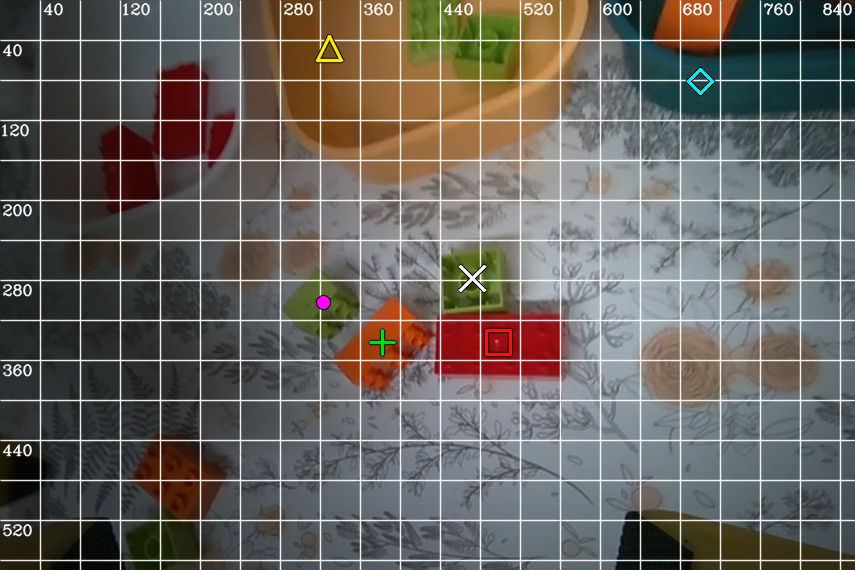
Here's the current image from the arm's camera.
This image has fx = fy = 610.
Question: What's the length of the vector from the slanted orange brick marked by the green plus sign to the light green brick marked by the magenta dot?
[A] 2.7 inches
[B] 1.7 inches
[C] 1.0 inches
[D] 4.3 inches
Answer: B

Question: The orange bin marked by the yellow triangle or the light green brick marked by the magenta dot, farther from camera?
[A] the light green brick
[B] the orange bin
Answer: B

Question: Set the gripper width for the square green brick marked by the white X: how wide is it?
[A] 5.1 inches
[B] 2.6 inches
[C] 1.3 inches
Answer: C

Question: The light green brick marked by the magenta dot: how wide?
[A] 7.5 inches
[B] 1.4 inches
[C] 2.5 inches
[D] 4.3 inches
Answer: B

